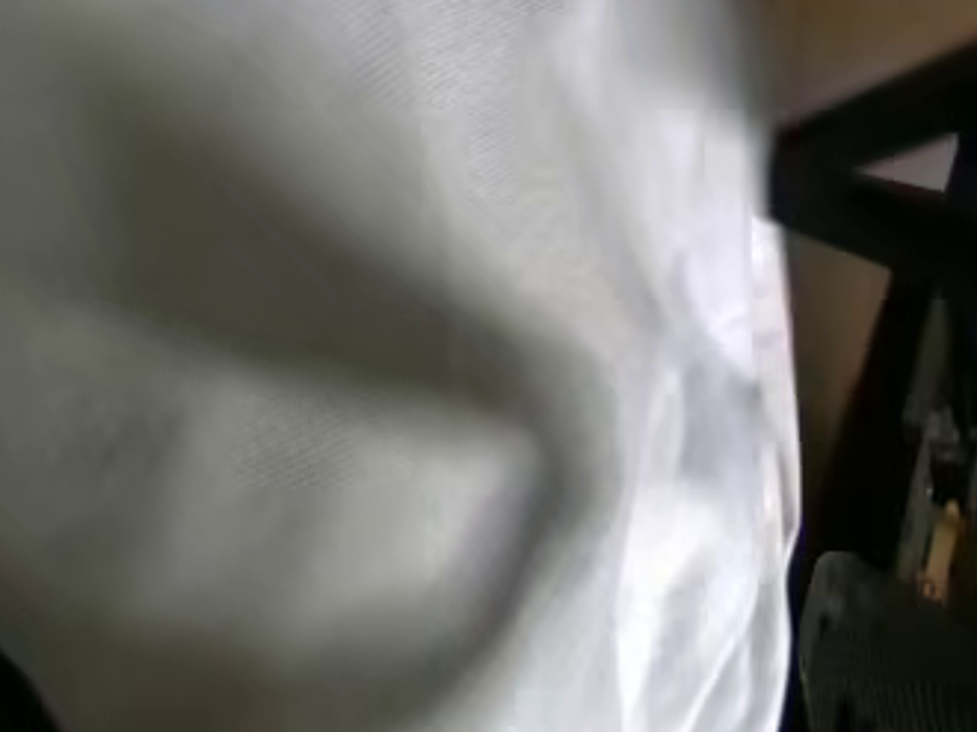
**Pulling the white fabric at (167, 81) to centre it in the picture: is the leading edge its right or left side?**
Right

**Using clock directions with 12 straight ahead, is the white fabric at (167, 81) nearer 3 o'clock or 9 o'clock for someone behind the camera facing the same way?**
9 o'clock

